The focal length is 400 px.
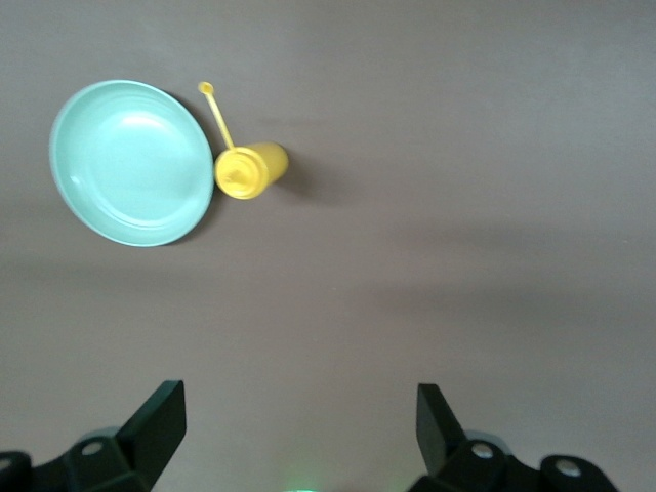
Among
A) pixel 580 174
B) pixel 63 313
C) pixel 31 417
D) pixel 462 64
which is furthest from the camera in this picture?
pixel 31 417

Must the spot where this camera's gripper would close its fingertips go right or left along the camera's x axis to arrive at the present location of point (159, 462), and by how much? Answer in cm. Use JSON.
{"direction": "left", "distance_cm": 4.5}

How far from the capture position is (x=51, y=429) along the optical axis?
2.060 ft

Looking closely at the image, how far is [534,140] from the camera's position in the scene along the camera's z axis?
0.474 m

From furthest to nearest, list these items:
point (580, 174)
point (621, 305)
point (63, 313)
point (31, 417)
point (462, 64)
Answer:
1. point (31, 417)
2. point (63, 313)
3. point (621, 305)
4. point (580, 174)
5. point (462, 64)

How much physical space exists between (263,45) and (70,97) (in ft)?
0.816

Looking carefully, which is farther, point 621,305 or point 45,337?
point 45,337

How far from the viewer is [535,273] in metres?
0.520

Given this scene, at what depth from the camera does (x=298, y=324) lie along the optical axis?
55.6 centimetres

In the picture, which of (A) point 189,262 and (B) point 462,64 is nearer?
(B) point 462,64

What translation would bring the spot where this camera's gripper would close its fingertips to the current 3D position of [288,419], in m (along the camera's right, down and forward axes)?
(-0.053, 0.203, 0.439)

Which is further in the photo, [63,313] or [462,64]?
[63,313]

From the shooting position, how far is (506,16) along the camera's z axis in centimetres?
43.8

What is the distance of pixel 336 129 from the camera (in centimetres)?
47.9

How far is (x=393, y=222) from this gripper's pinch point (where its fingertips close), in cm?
36.8

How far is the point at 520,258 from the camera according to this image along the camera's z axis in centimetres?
51.6

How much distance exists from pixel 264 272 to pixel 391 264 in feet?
0.554

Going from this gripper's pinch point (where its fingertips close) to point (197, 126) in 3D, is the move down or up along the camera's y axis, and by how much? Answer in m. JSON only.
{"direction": "up", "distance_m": 0.199}

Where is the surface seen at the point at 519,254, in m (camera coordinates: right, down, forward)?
(0.245, 0.009, 0.514)

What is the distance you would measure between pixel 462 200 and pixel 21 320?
2.114ft

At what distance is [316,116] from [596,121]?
13.05 inches

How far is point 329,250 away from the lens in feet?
1.716

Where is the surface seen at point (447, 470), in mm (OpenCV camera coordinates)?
(29, 55, 96)

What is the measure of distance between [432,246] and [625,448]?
0.442m

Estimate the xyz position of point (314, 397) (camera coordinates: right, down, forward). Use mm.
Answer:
(-24, 223, 589)

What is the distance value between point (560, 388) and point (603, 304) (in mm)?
138

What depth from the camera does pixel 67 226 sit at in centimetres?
53.0
